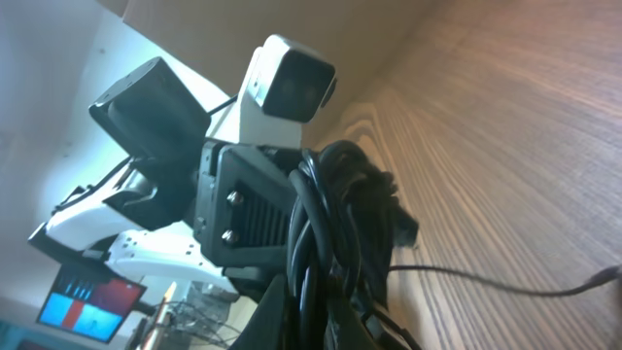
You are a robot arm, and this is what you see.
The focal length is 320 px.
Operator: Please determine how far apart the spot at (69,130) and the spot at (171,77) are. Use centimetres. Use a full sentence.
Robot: As the crow flies, the spot at (69,130) to the spot at (171,77) is 275.4 cm.
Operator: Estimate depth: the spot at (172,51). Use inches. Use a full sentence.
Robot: The camera sees the spot at (172,51) at a depth of 32.9 in.
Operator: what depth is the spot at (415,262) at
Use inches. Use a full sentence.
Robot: The camera sees the spot at (415,262) at a depth of 15.0 in.
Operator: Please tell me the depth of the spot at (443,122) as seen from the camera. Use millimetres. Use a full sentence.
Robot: The depth of the spot at (443,122) is 479 mm.
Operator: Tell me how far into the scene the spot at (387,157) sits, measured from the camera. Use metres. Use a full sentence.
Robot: The spot at (387,157) has a depth from the camera of 0.563 m.
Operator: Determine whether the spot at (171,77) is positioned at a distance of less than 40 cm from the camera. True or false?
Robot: true
